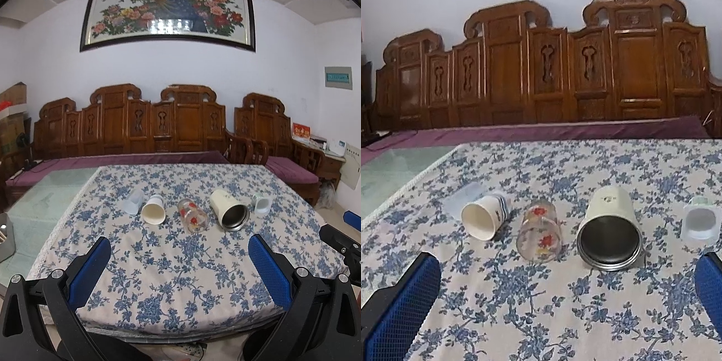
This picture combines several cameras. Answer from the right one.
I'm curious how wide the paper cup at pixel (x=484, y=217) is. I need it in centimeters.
9
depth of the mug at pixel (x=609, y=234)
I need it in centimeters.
46
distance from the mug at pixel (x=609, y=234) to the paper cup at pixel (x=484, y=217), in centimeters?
21
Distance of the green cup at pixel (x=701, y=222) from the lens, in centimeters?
45
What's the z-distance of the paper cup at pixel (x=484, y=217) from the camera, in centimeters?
52
